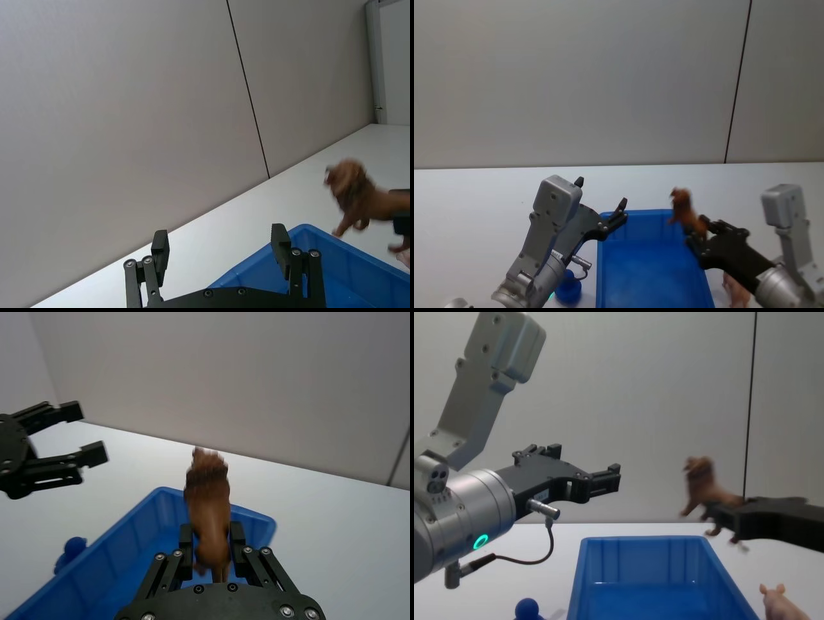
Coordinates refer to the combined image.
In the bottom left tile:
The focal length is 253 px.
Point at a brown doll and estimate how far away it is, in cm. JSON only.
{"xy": [209, 498], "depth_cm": 16.7}
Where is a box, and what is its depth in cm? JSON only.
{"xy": [140, 530], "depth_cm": 34.6}
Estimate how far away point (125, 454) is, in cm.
62.5
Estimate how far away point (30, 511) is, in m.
0.46
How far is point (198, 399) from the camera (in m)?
0.58
